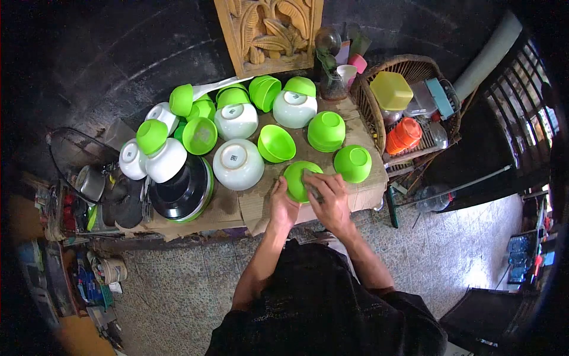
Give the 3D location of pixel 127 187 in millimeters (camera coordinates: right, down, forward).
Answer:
(-540, 36, 443)

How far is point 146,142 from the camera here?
399mm

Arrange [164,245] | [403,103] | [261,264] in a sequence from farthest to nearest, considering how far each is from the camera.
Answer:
[164,245], [403,103], [261,264]

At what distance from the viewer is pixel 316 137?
503mm

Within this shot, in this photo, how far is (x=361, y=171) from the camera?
0.473m

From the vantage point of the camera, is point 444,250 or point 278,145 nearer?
point 278,145

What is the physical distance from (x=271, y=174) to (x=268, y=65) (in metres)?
0.329

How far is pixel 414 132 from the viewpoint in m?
0.482

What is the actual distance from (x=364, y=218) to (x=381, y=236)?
232 mm

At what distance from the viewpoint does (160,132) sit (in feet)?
1.360

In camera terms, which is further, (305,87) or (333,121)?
(305,87)

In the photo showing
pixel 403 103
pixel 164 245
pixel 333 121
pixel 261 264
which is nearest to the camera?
pixel 261 264

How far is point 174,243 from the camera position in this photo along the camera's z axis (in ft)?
4.293

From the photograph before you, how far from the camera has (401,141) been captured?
0.517 metres

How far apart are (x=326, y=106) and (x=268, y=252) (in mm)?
493

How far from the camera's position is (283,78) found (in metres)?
0.561

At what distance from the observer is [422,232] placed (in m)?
1.360

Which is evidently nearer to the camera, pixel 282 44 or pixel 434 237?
pixel 282 44

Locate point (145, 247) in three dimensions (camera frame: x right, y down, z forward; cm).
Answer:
(-135.6, 68.2, 126.8)

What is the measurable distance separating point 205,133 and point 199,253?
1.209 m

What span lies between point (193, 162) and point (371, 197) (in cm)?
55.1

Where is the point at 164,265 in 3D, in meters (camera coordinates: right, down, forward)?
(-1.148, 0.836, 1.283)

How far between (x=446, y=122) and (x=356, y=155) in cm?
91.5
